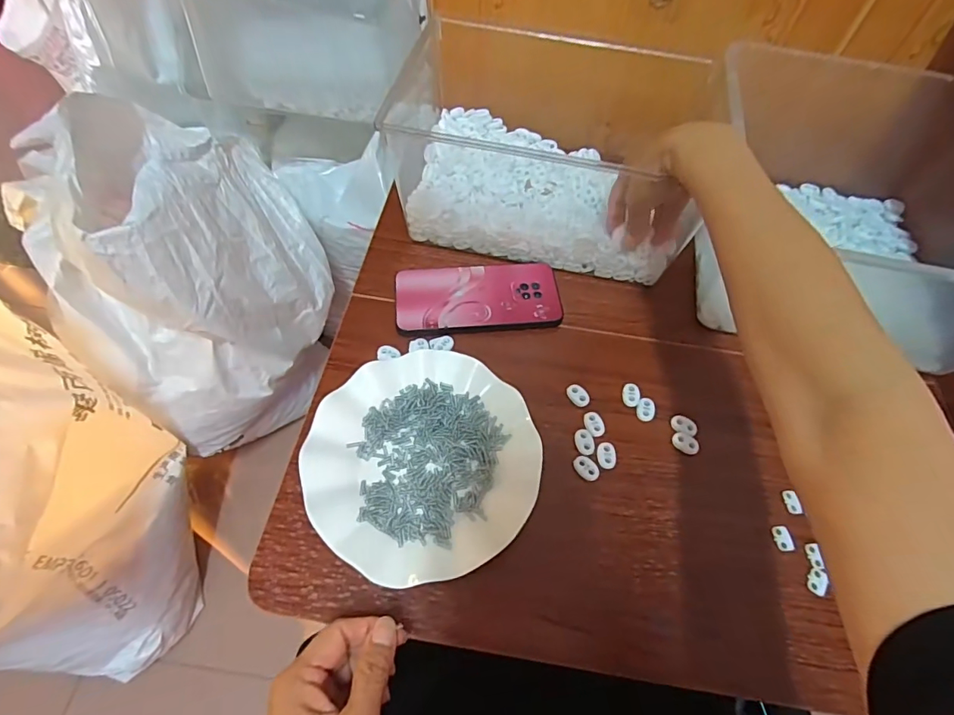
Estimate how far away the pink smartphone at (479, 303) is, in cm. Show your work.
Opposite edges: (395, 303), (559, 294)
Actual size parallel to the image plane ≈ 16.7 cm
Size in the image = √((559 - 395)² + (303 - 294)²) = 164 px
Focal length ≈ 480 px
Distance = focal length × actual size / size in the image = 480 × 16.7 / 164 = 48.9 cm
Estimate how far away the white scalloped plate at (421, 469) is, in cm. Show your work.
Opposite edges: (298, 469), (542, 469)
Actual size parallel to the image plane ≈ 20.2 cm
Size in the image = 542 - 298 = 244 px
Distance = focal length × actual size / size in the image = 480 × 20.2 / 244 = 39.7 cm
